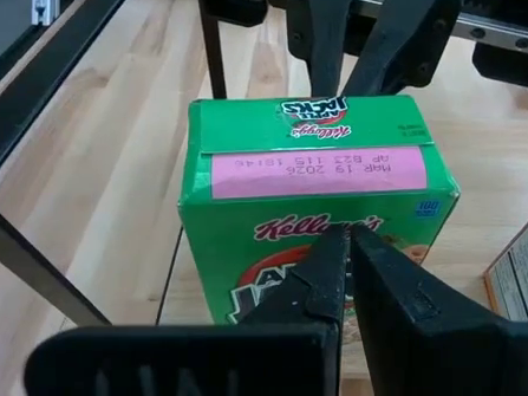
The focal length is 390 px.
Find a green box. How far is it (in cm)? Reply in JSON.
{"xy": [261, 141], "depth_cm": 10.5}
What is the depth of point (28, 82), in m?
0.092
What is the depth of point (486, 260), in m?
0.231
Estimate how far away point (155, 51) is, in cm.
41.6
